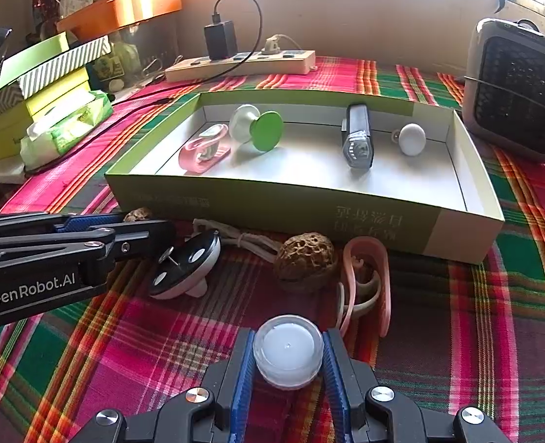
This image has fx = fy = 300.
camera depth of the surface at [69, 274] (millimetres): 83
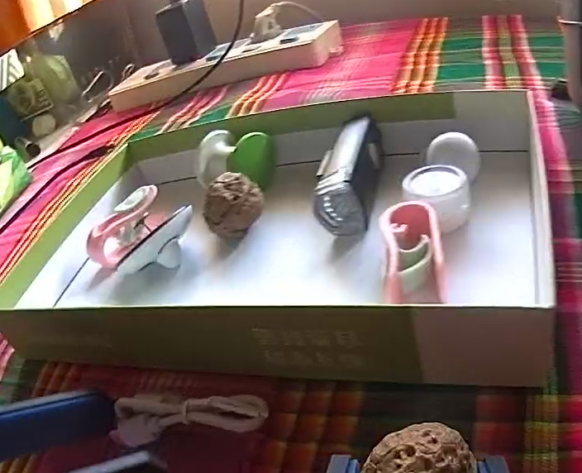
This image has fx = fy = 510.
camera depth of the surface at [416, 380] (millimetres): 147
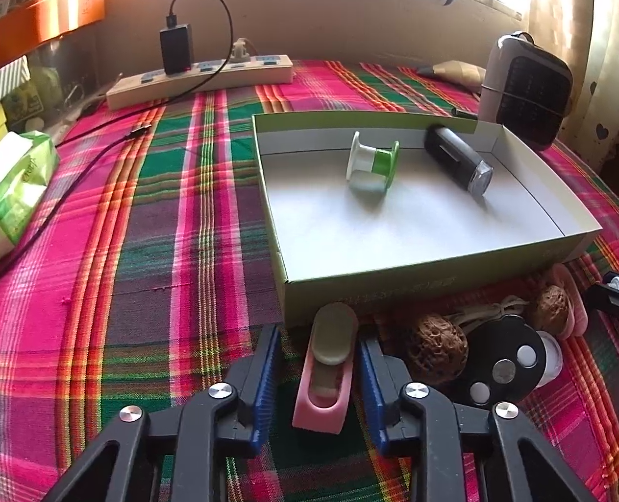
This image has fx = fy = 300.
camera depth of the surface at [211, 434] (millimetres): 60
